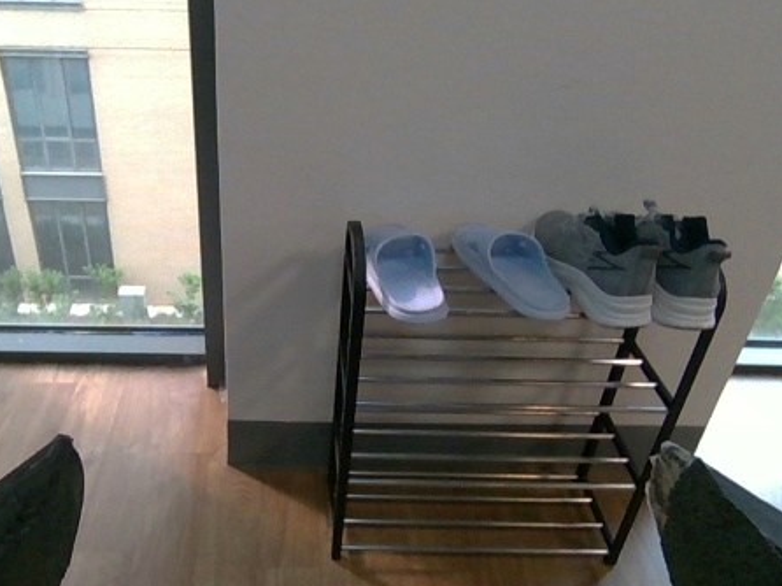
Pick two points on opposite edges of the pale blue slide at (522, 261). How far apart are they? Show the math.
Actual size ≈ 8.2 cm
Opposite edges: (495, 290), (538, 244)
Apparent size = √((538 − 495)² + (290 − 244)²) = 63 px
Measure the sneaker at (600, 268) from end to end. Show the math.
Actual size ≈ 12.1 cm
Opposite edges: (547, 262), (652, 274)
Apparent size = √((652 − 547)² + (274 − 262)²) = 106 px
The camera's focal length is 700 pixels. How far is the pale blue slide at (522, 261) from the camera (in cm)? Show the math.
Depth = focal length × actual size / apparent size = 700 × 8.2 / 63 = 91.1 cm
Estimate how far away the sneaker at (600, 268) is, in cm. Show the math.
Depth = focal length × actual size / apparent size = 700 × 12.1 / 106 = 79.9 cm
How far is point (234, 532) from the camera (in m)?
1.145
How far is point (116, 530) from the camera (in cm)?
115.7
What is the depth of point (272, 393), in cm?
115.2
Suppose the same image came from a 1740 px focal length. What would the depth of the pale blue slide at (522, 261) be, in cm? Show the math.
Depth = focal length × actual size / apparent size = 1740 × 8.2 / 63 = 226.5 cm
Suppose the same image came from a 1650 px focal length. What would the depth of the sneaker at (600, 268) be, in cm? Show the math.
Depth = focal length × actual size / apparent size = 1650 × 12.1 / 106 = 188.3 cm
